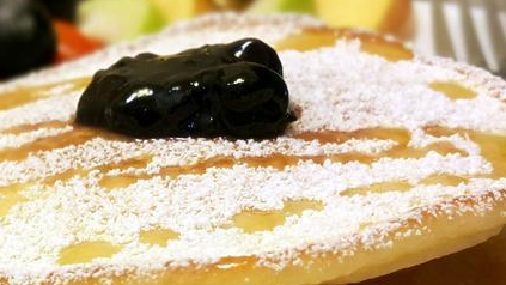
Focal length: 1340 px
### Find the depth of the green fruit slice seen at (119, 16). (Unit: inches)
13.0 in

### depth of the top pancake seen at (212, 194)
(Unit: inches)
7.7 in

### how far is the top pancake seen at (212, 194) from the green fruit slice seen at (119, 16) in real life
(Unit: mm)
143 mm

